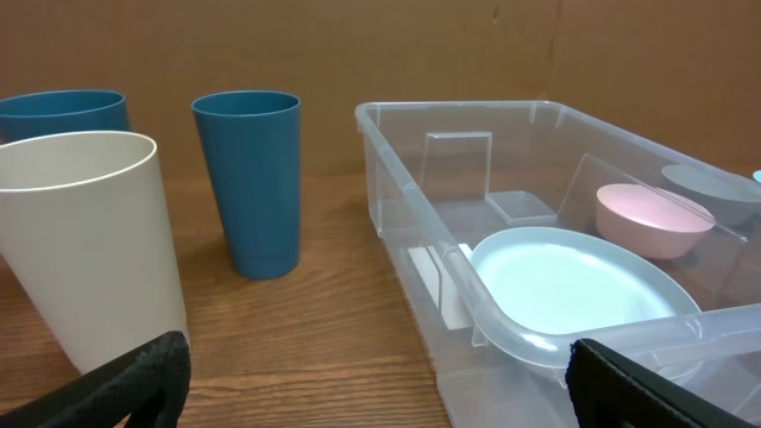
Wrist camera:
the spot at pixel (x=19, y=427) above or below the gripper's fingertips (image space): below
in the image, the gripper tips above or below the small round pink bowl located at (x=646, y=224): below
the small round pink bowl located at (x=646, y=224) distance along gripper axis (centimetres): 25
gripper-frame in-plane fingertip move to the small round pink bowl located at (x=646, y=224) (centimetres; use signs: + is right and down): [25, 10]
